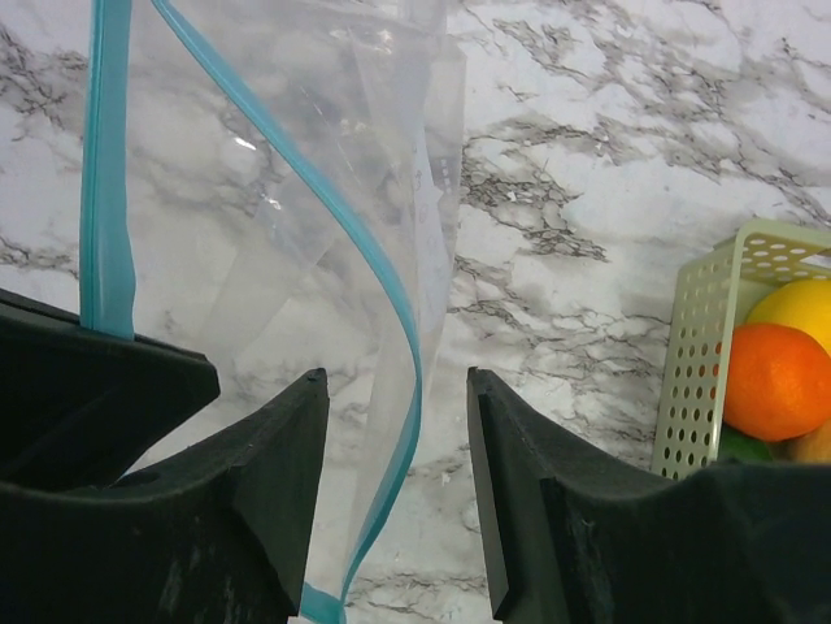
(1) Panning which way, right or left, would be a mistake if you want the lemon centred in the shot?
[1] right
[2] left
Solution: 2
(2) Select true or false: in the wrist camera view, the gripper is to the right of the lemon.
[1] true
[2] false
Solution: 2
